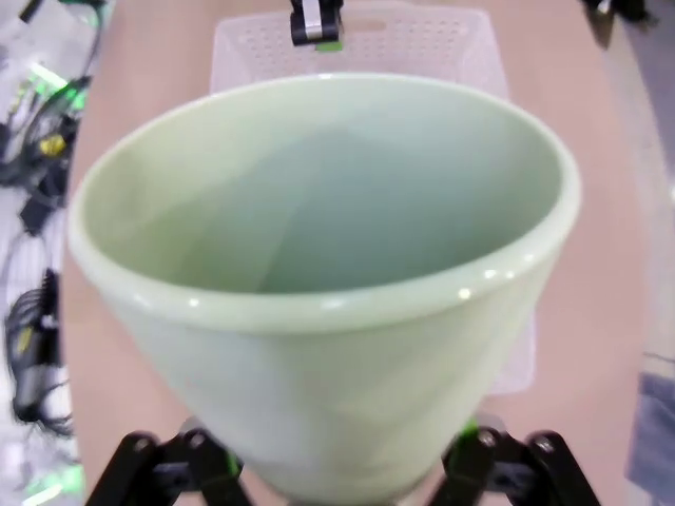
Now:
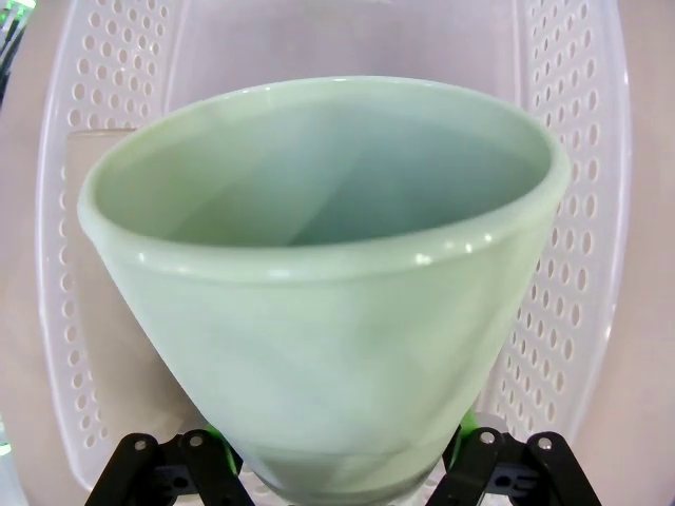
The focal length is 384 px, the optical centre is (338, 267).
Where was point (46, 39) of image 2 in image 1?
[120, 103]
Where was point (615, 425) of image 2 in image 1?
[568, 310]
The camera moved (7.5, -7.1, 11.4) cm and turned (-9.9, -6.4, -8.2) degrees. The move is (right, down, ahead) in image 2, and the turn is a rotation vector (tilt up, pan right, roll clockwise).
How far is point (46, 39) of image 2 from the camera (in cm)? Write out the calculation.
Match in image 1: (120, 103)
Lens distortion: too large to triangulate
Depth ≈ 20.3 cm
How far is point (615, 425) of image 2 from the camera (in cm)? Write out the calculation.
Match in image 1: (568, 310)
Lens distortion: too large to triangulate
Depth ≈ 16.6 cm
